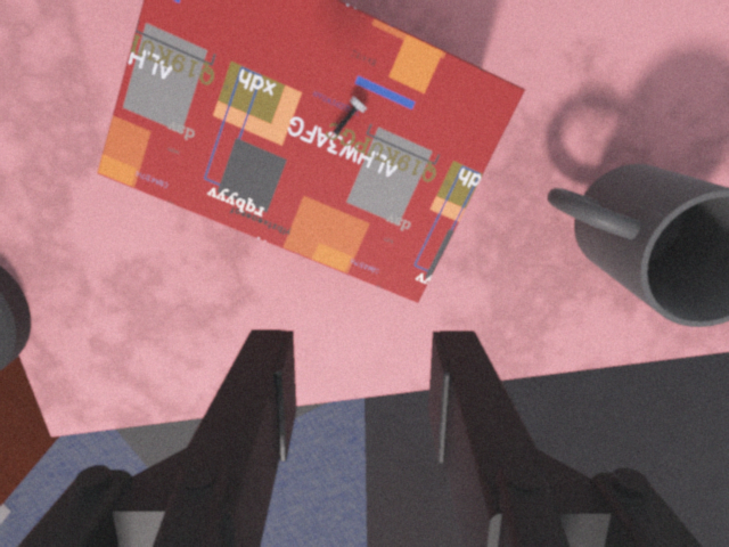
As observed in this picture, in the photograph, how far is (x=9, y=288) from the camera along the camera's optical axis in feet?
1.116

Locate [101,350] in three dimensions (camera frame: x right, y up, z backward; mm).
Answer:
(-177, -52, -365)

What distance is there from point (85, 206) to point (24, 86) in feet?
0.242

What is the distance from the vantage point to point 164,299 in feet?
1.158

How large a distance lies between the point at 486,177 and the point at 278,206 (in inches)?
5.88

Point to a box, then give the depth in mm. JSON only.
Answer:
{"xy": [272, 114], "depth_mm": 221}

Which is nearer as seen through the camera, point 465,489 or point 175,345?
point 465,489

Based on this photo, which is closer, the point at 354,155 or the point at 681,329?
the point at 354,155

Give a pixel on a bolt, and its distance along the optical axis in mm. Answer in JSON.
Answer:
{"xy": [350, 114], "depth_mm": 216}

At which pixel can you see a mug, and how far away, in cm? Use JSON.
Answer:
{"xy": [678, 252], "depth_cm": 33.0}

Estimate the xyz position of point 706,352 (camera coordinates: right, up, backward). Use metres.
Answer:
(0.233, -0.054, -0.370)

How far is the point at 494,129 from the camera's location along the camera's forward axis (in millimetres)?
223

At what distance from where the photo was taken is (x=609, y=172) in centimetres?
32.5

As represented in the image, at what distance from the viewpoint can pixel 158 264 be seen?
1.132 feet

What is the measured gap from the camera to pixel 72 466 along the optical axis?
4.720 feet

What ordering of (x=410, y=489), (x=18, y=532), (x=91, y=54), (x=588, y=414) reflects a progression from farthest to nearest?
(x=18, y=532)
(x=410, y=489)
(x=588, y=414)
(x=91, y=54)

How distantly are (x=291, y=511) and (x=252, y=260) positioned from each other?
52.50 inches

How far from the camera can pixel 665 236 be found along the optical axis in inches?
13.29

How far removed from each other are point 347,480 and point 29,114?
52.25 inches

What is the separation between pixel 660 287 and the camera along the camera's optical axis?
31.1cm
